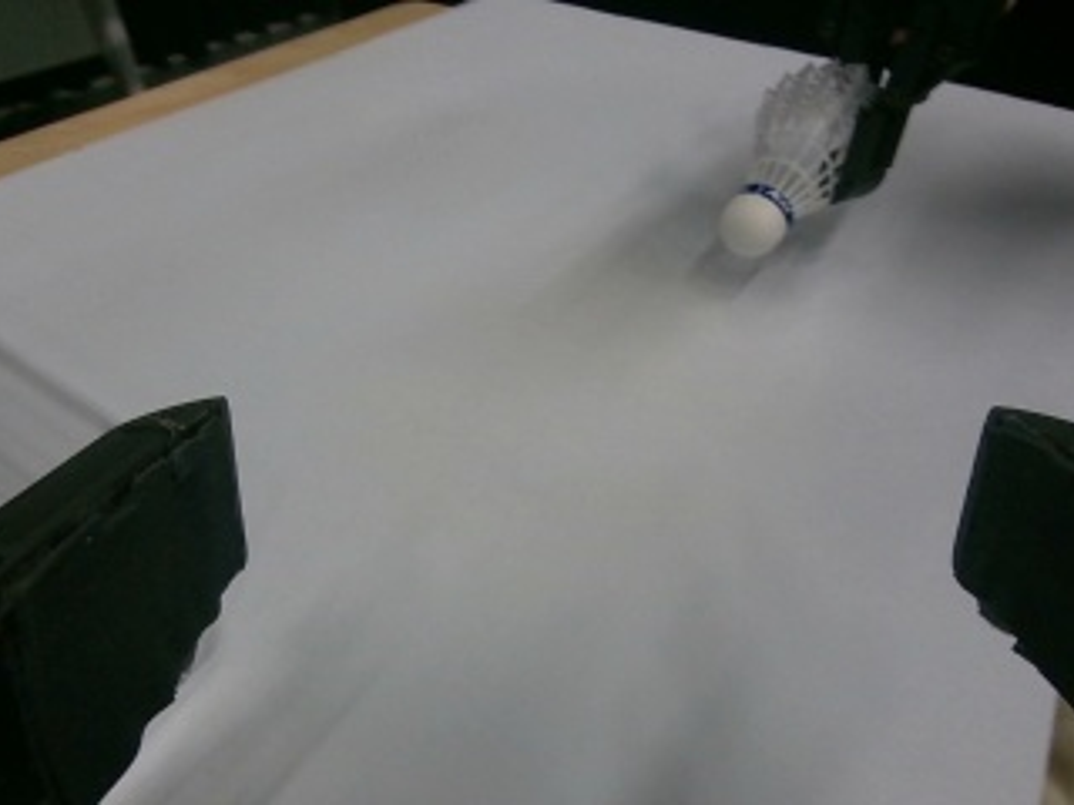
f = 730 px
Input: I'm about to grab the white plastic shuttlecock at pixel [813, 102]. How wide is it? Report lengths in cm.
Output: Around 3.6 cm across.
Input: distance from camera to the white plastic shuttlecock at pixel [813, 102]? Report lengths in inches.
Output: About 11.5 in.
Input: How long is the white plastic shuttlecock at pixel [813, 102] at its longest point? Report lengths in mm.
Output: About 86 mm, I think.
